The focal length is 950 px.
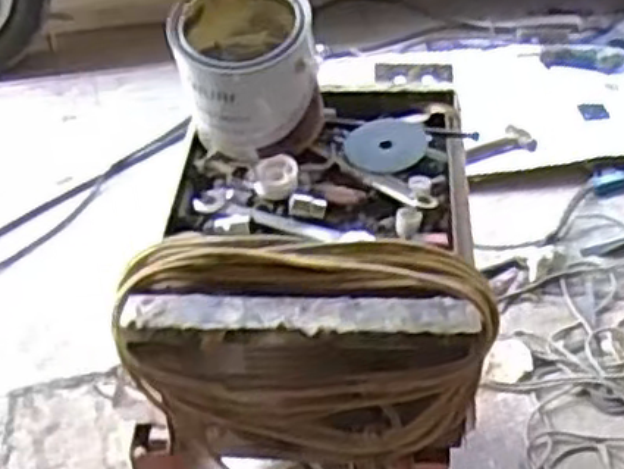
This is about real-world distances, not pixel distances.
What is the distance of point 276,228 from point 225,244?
7.7cm

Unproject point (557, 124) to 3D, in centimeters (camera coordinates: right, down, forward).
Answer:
(69.2, -31.2, 263.7)

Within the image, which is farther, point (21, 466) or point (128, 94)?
point (128, 94)

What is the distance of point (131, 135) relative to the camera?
2643mm

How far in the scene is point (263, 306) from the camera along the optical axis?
911 mm

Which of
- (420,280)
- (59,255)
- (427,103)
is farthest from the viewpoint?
(59,255)

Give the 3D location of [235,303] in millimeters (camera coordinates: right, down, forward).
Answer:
(-72, 66, 919)

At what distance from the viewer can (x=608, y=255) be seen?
225.9cm

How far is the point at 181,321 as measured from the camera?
2.965 feet

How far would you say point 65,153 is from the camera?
8.531 ft

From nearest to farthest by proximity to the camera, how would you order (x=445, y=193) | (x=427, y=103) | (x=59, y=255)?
(x=445, y=193)
(x=427, y=103)
(x=59, y=255)

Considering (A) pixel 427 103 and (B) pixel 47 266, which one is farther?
(B) pixel 47 266

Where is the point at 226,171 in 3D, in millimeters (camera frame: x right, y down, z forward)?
(-95, -71, 1087)

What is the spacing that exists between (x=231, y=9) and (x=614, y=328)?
1.316m

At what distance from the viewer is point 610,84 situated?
9.195 feet

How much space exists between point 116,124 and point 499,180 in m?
1.066

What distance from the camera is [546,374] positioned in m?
1.967

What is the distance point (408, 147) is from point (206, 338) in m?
0.347

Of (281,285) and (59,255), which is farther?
(59,255)

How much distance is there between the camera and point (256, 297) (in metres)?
0.923

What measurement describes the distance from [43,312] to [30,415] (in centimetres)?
26.6

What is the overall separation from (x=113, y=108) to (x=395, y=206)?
6.164 ft

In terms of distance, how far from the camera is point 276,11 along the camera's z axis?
1.115m
